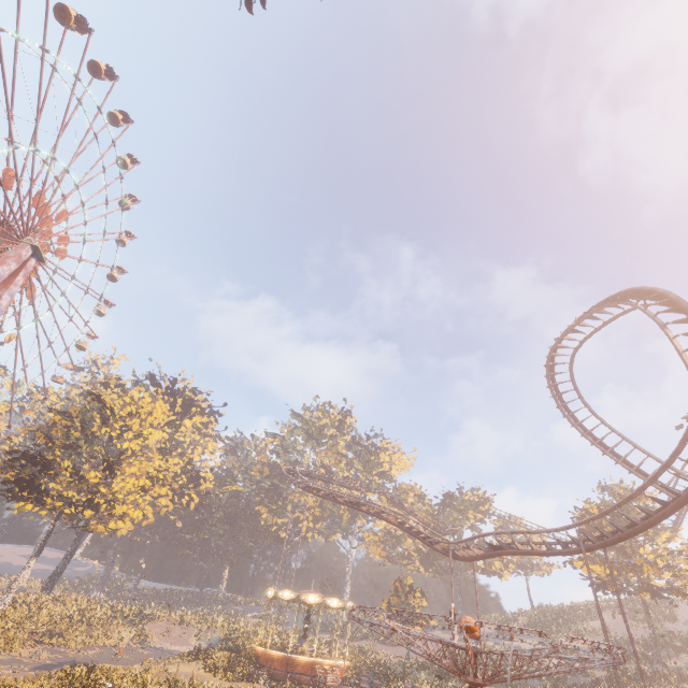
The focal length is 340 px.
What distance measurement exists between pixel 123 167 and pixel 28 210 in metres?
17.5

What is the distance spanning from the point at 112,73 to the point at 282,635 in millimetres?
62878

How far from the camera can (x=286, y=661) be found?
2502 centimetres

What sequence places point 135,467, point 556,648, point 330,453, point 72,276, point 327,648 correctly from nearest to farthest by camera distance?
1. point 556,648
2. point 135,467
3. point 327,648
4. point 72,276
5. point 330,453

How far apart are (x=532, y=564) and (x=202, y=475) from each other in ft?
181

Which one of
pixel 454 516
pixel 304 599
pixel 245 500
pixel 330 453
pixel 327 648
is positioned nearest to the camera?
pixel 304 599

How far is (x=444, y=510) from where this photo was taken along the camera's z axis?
2247 inches

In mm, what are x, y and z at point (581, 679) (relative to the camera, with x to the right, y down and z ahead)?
(21232, 30090, 30812)

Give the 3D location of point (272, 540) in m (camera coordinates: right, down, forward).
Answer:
(-15.92, 43.70, 76.62)

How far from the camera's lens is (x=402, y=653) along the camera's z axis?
41406 millimetres

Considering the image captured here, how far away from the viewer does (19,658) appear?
20266 mm

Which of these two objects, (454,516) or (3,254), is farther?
(454,516)

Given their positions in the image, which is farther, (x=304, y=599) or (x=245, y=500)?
(x=245, y=500)

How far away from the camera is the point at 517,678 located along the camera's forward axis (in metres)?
11.8

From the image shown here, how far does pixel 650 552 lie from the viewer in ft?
120

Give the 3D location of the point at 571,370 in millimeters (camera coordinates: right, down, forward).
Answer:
(18630, 2158, 28188)

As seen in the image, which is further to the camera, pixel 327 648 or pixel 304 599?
pixel 327 648

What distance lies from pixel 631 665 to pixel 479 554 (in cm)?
2652

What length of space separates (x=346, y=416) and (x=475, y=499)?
3146cm

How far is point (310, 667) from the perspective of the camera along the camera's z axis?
25062 millimetres

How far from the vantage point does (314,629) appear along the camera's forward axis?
171 feet

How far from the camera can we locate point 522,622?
51.0 m

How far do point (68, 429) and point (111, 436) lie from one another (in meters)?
3.48
